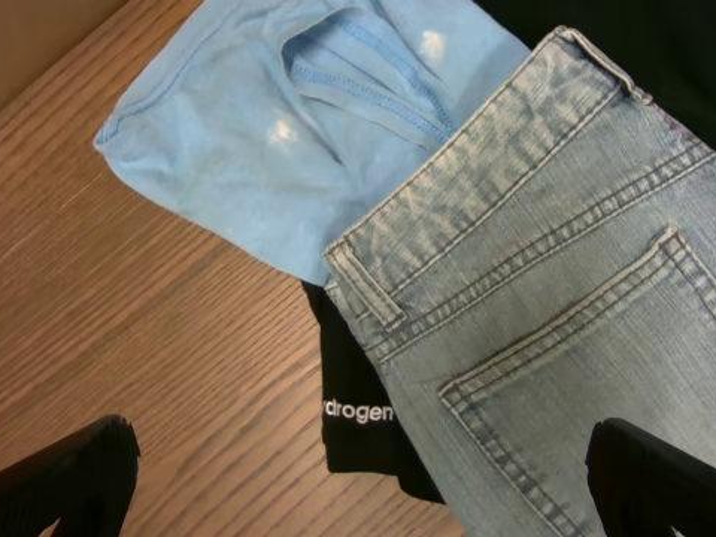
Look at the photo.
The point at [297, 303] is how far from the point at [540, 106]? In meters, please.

0.165 meters.

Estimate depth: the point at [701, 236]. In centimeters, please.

21.2 centimeters.

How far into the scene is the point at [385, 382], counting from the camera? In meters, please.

0.249 meters.

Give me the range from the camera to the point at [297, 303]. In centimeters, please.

28.5 centimeters.

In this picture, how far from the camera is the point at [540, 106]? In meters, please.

0.221 meters.

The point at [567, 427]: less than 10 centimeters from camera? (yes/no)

No.

